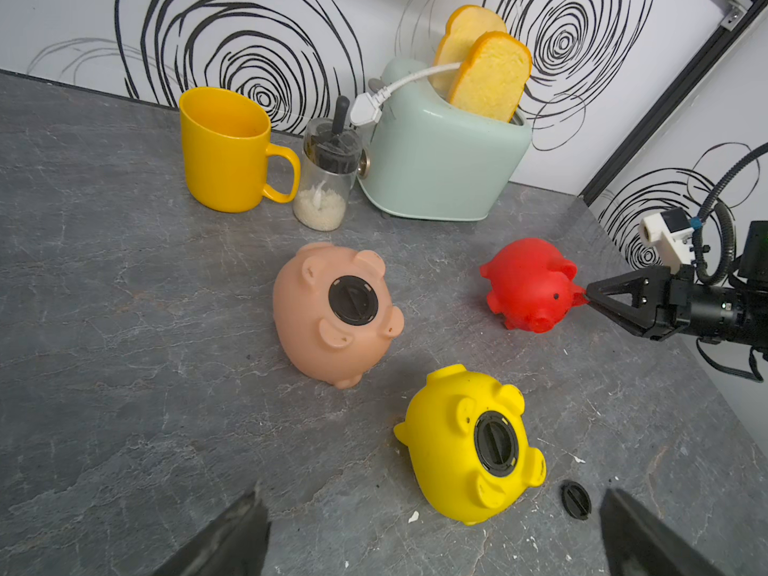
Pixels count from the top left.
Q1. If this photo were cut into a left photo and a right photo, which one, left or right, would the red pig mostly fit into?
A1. Right

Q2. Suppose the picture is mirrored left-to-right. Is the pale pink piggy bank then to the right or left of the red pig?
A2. Right

